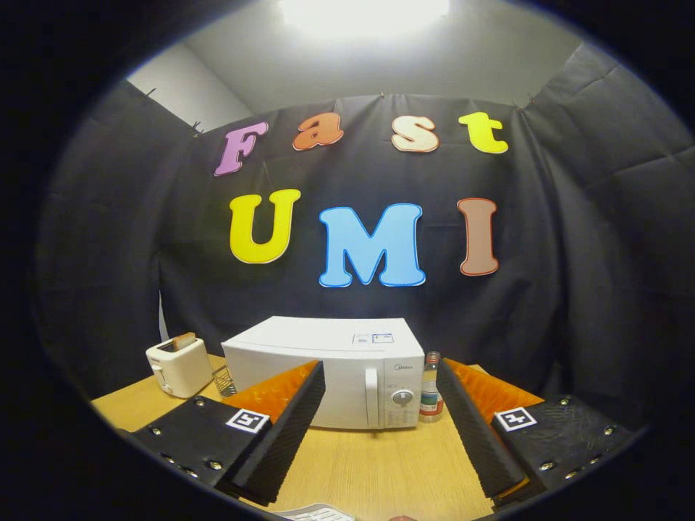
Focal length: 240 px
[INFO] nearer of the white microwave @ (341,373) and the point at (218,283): The white microwave @ (341,373).
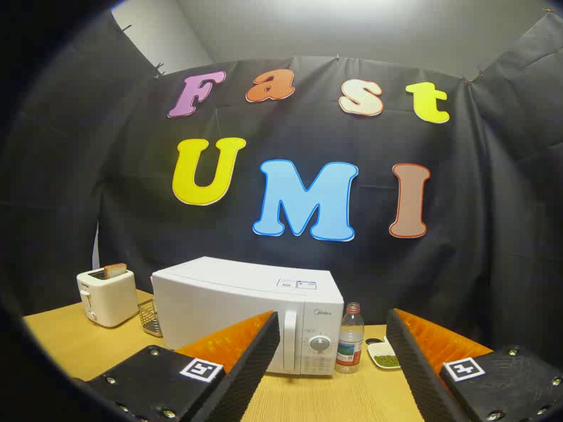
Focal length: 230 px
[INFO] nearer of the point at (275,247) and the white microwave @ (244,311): The white microwave @ (244,311).
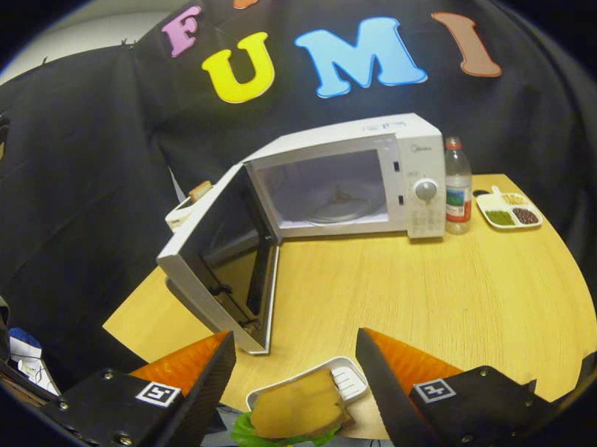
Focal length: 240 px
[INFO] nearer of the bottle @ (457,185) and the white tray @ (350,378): The white tray.
